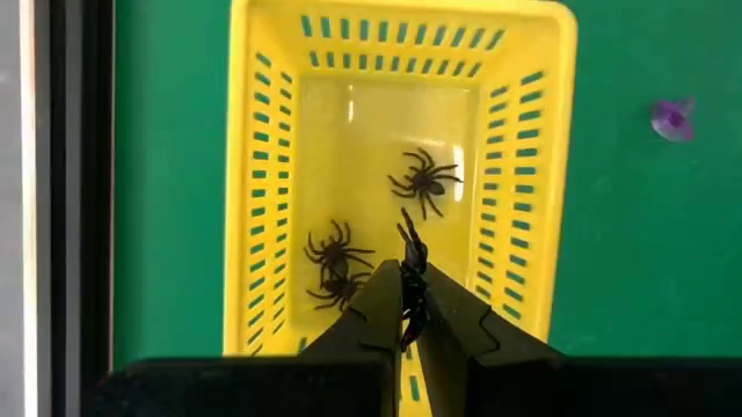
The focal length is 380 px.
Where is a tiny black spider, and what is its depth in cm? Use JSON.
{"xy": [341, 287], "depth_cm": 18.1}
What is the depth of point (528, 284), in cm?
13.8
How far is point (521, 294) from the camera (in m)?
0.142
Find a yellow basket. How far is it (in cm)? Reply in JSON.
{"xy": [372, 79], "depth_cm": 17.4}
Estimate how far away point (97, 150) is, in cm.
17.2
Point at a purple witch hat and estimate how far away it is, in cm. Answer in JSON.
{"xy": [670, 114], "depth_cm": 18.4}
